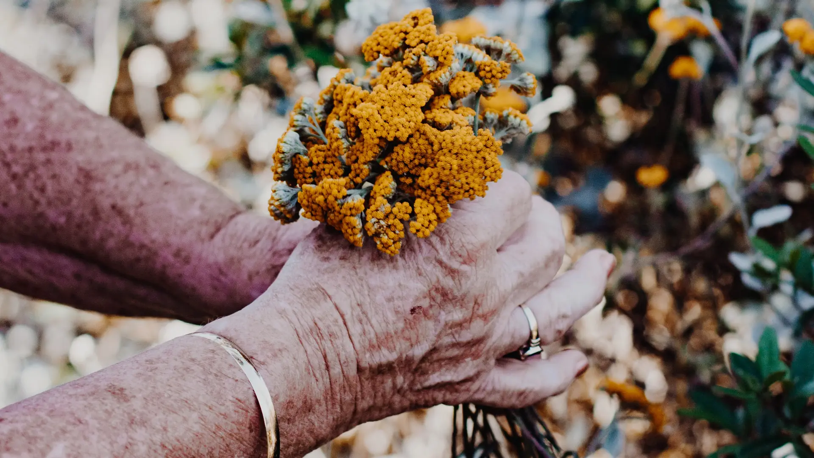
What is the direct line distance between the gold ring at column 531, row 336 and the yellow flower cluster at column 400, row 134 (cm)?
11.6
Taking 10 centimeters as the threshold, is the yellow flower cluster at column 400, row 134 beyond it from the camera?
yes
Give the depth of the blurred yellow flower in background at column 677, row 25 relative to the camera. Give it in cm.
47.2
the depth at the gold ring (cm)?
31.9
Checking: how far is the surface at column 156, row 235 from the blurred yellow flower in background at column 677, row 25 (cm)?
34.5
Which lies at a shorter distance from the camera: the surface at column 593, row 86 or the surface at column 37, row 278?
surface at column 37, row 278
